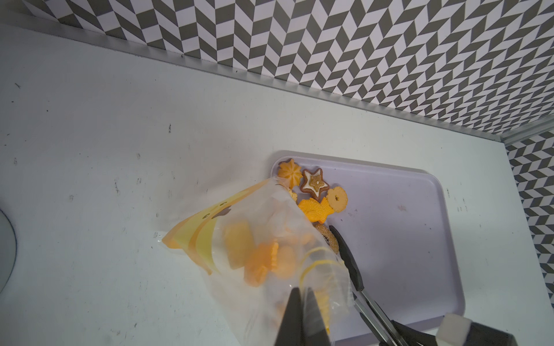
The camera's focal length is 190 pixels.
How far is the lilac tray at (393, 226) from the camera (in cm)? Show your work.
Physical size: about 36.9 cm
Edges: (339, 159), (463, 310)
Apparent size = sqrt((463 - 339)^2 + (310 - 159)^2) = 195 px
Distance from the camera = focal length * physical size / apparent size = 190 * 36.9 / 195 = 36.0 cm
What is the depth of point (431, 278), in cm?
37.7
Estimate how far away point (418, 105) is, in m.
0.46
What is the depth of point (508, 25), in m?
0.30
